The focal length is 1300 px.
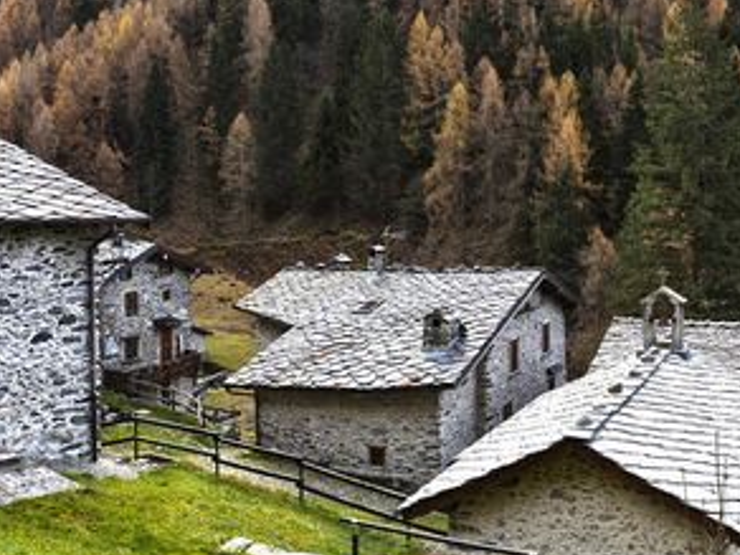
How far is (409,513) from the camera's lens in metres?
21.3

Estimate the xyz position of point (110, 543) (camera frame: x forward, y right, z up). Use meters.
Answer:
(19.63, -3.97, -4.07)

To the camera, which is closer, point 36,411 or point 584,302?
point 36,411

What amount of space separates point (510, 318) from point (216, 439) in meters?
12.9

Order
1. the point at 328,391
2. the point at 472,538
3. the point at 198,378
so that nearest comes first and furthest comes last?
1. the point at 472,538
2. the point at 328,391
3. the point at 198,378

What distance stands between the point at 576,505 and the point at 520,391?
68.6 feet

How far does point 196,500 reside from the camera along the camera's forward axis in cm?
2389

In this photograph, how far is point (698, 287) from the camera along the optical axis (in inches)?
2195

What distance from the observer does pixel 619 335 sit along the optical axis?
40919 millimetres

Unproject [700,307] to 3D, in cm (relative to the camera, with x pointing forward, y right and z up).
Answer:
(5474, 1314, -118)

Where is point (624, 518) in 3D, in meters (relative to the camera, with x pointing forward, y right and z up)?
(20.84, 3.85, -3.69)

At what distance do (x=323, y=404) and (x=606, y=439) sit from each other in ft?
50.9

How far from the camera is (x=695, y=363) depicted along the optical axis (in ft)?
106

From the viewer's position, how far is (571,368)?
57.7 metres

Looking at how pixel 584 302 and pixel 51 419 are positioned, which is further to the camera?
pixel 584 302

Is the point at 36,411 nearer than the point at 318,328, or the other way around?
the point at 36,411

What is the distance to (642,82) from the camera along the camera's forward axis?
7974 cm

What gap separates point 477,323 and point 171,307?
20.5 meters

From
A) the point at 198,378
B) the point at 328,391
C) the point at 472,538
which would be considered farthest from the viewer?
the point at 198,378

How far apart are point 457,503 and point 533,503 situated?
1.34 meters

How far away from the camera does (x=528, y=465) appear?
21249 mm

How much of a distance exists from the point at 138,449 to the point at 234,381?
19.8ft

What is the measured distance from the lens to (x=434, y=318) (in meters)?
36.7
